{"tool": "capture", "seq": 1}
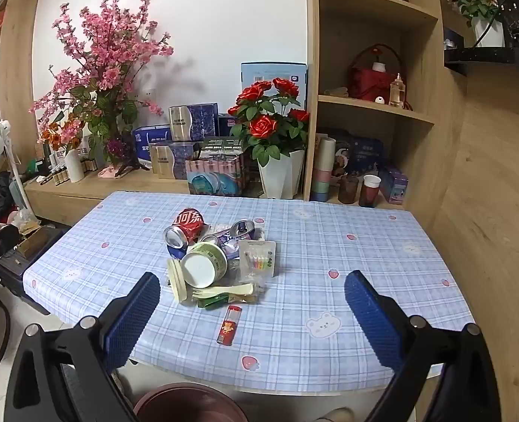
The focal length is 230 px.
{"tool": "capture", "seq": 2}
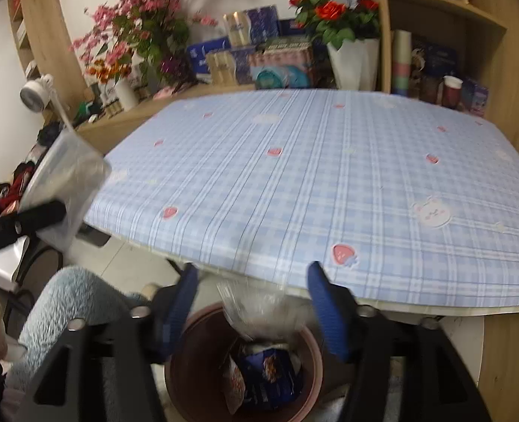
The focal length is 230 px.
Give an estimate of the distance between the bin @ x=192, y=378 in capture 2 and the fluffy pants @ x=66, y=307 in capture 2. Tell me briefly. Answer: From the bin @ x=192, y=378 in capture 2 to the fluffy pants @ x=66, y=307 in capture 2 it is 278 millimeters.
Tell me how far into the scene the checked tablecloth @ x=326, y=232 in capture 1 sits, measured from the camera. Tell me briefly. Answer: The distance between the lens and the checked tablecloth @ x=326, y=232 in capture 1 is 632 millimeters.
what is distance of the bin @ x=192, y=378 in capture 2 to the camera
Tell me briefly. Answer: The bin @ x=192, y=378 in capture 2 is at a depth of 358 millimeters.
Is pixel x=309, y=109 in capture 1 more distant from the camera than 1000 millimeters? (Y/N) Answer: N
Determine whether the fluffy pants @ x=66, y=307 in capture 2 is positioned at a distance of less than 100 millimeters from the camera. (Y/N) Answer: N
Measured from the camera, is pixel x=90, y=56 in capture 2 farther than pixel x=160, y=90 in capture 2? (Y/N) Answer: N
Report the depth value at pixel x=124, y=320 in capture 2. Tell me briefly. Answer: The distance from the camera to pixel x=124, y=320 in capture 2 is 68 millimeters.
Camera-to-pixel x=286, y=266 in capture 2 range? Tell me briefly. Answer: Measured from the camera, pixel x=286, y=266 in capture 2 is 252 millimeters away.
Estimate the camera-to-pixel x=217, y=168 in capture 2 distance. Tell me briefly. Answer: Along the camera's viewing axis, pixel x=217, y=168 in capture 2 is 397 millimeters out.
